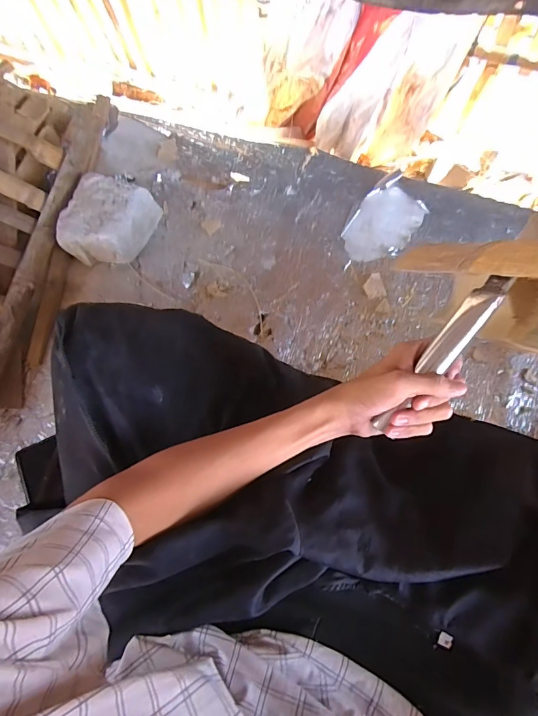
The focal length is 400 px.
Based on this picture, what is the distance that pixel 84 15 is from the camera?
1.477 metres

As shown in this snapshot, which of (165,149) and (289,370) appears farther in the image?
(165,149)

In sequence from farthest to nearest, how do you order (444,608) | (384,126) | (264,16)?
(384,126)
(264,16)
(444,608)

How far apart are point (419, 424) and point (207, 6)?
150.4 cm

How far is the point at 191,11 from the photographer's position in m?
1.282

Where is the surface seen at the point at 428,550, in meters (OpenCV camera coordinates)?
(0.160, 0.194, 0.401)

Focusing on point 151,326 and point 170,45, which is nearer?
point 151,326

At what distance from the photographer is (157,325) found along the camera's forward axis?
48.2cm

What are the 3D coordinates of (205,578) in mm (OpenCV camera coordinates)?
(-65, 227, 411)

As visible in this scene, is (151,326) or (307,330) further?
(307,330)

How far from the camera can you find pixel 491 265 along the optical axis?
0.390 meters

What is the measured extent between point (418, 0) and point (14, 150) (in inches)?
33.46

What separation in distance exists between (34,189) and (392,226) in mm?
591

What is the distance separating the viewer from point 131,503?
38.5 centimetres

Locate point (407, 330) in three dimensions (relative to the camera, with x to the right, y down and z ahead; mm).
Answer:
(221, -44, 638)

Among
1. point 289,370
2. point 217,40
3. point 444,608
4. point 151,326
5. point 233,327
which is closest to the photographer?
point 444,608

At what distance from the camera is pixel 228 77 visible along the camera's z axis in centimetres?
149.7

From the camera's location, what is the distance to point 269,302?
0.664 meters

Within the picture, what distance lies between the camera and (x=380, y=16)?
885 mm

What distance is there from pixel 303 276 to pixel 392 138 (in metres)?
0.784

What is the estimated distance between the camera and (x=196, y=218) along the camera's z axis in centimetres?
70.3

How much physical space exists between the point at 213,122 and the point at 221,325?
3.228 feet

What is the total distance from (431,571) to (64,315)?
486mm
